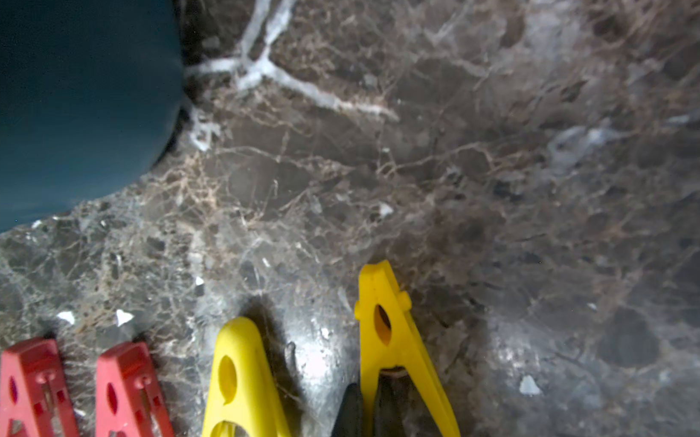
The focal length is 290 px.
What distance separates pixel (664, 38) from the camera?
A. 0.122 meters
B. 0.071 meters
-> B.
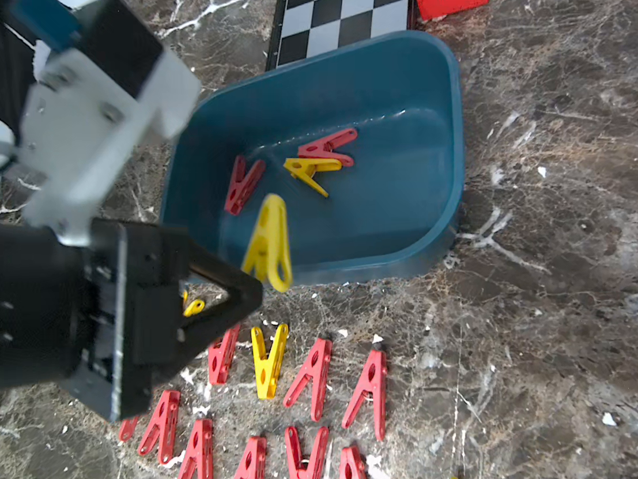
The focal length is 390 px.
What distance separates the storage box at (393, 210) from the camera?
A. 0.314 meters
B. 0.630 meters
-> A.
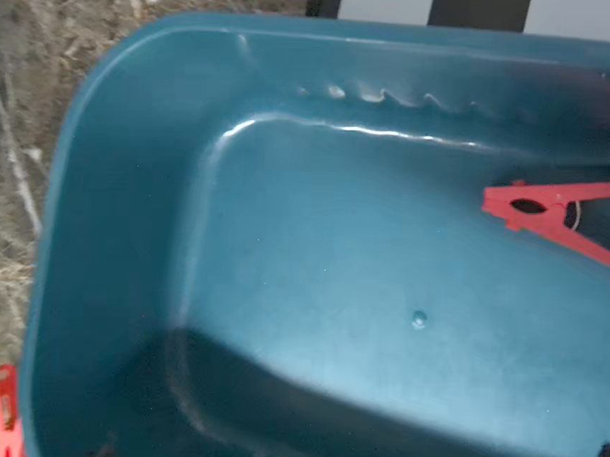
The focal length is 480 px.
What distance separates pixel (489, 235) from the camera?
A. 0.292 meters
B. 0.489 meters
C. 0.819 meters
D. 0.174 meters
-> D.
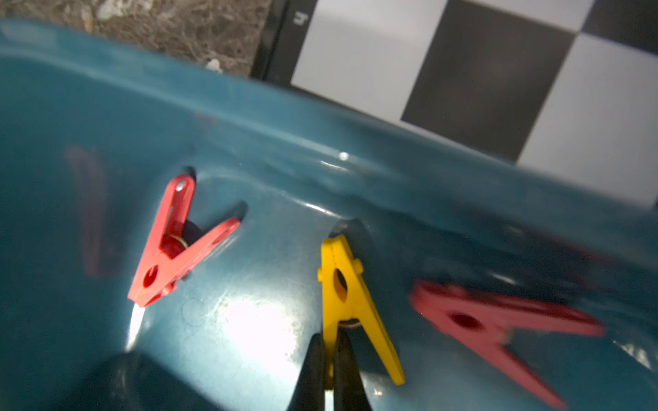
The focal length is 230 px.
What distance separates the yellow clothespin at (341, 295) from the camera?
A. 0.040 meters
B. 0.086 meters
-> B.
